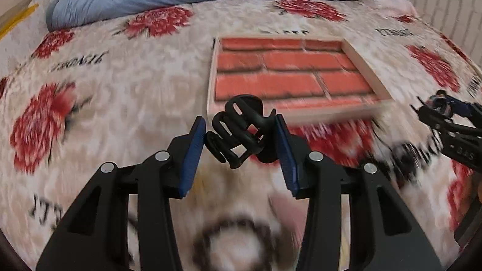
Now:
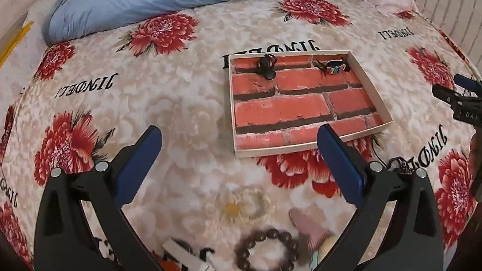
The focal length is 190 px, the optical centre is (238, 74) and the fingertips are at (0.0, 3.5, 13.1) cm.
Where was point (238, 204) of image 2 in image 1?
[202, 180]
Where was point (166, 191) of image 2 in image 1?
[126, 154]
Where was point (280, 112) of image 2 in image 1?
[266, 87]
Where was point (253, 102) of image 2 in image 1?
[237, 77]
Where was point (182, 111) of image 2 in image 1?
[162, 81]
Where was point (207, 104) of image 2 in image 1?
[189, 76]
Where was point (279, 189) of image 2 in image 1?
[257, 166]
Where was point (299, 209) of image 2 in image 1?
[282, 192]
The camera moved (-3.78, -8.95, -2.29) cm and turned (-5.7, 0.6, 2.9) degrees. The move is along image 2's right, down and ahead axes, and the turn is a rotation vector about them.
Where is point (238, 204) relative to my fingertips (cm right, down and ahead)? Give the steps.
Match in image 1: (202, 180)
Lens distortion: too large to triangulate
Depth: about 24.4 cm
Right of the camera: about 0.0 cm
Down from the camera: about 20.3 cm
From the fingertips = (right, down, depth) - fingertips = (0.0, 20.3, 24.4) - (0.0, 3.5, 13.1) = (0.0, 16.8, 11.3) cm
If I closed now, would that point be between the fingertips? no
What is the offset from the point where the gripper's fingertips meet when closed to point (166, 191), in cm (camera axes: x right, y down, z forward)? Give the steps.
Match in image 1: (126, 154)
Lens distortion: too large to triangulate
Depth: about 25.2 cm
Right of the camera: about -11.9 cm
Down from the camera: about 19.4 cm
From the fingertips = (right, down, depth) - fingertips = (-11.9, 19.4, 25.2) - (0.0, 3.5, 13.1) = (-11.9, 15.9, 12.1) cm
If I closed now, would that point be between the fingertips? no
